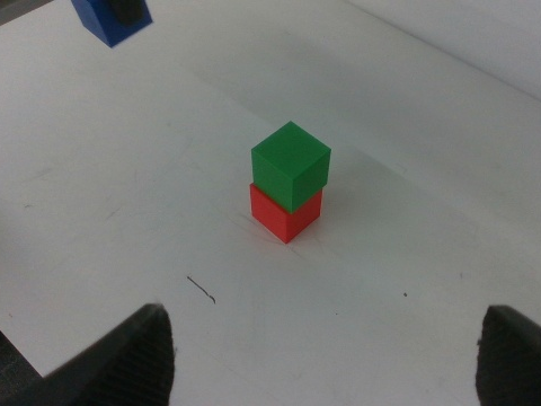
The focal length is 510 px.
If the gripper were to line up with the red cube at x=282, y=217, would it shift left or right?
A. left
B. right
A
What's the spacing between the jaw tips and the green cube at x=291, y=166?
A. 627 millimetres
B. 317 millimetres
C. 1242 millimetres
D. 160 millimetres
B
How much approach distance remains between the fingertips and the red cube at x=282, y=217?
A. 340 millimetres
B. 669 millimetres
A
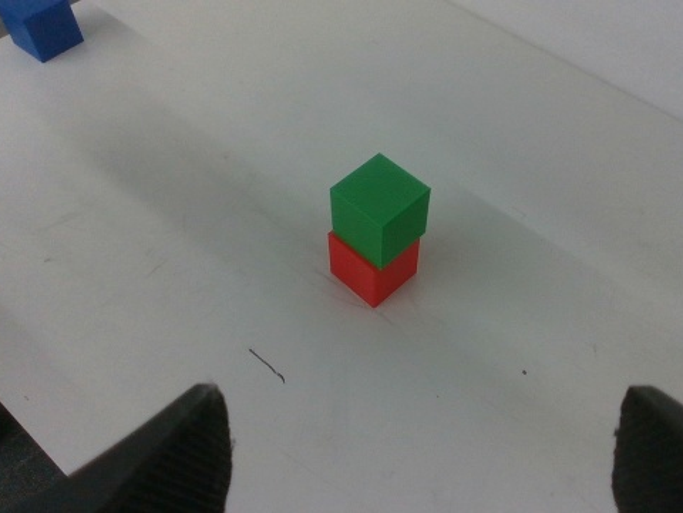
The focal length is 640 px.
If the gripper were to line up with the small matte bright-red cube at x=373, y=275, would it shift left or right?
A. left
B. right
A
How much approach distance remains between the fingertips and the small matte bright-red cube at x=373, y=275?
A. 188 millimetres
B. 104 millimetres
C. 611 millimetres
D. 339 millimetres
D
